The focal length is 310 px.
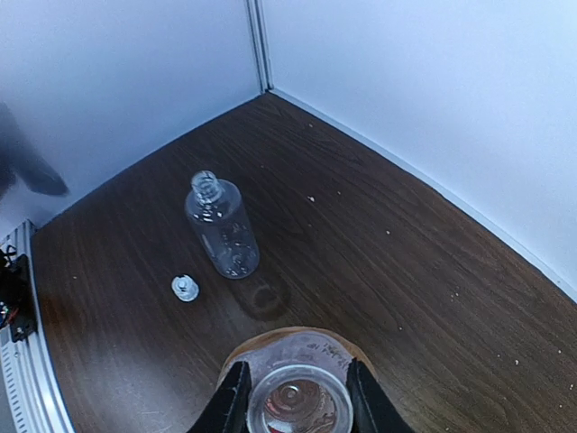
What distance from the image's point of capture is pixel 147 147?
67.5 centimetres

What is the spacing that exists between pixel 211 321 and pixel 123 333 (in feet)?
0.465

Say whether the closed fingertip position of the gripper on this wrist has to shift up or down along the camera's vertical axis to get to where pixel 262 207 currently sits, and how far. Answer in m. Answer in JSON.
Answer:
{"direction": "up", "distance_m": 0.066}

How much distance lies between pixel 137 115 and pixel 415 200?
60.9 cm

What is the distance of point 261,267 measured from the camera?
1.444 feet

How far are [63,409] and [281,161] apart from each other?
1.895 ft

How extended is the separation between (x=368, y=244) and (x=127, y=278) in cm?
38.7

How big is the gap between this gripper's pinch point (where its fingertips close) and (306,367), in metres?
0.005

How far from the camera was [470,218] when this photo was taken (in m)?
0.462

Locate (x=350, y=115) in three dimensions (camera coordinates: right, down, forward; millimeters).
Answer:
(121, -209, 618)

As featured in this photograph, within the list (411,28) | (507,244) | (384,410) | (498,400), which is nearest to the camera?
(384,410)

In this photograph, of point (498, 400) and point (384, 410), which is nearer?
point (384, 410)

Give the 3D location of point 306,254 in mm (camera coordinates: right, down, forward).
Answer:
(19, 59, 448)

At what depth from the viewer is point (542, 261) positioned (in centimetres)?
39.4

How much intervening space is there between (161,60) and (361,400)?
0.710 m

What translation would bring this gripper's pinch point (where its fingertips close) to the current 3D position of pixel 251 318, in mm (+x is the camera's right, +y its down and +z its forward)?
(-57, 84, 299)

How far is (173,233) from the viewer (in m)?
0.492

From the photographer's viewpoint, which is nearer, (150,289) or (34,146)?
(150,289)

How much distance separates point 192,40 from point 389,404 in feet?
2.415

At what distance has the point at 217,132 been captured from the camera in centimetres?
66.2

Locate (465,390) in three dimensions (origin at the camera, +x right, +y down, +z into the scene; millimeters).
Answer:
(218, 222, 300)

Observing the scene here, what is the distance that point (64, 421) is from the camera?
0.939 feet

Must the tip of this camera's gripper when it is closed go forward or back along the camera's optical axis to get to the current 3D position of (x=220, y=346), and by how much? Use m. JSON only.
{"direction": "forward", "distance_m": 0.276}

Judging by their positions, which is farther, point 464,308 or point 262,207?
point 262,207

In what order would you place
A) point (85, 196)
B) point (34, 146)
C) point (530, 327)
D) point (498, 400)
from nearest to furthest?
1. point (498, 400)
2. point (530, 327)
3. point (34, 146)
4. point (85, 196)

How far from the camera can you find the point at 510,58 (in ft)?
0.962

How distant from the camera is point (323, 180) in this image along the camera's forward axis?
1.769 feet
